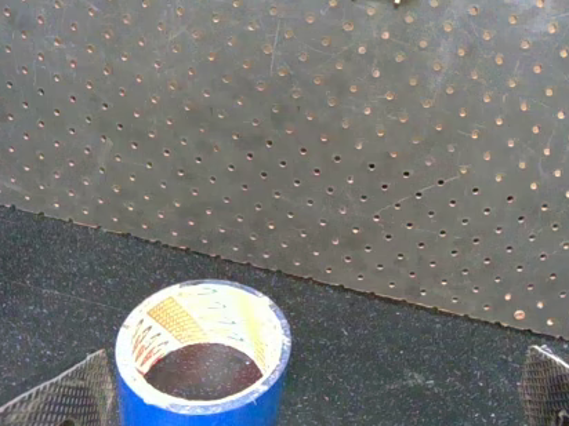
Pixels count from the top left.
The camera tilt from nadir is 60°.
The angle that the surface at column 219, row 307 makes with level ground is 82°.
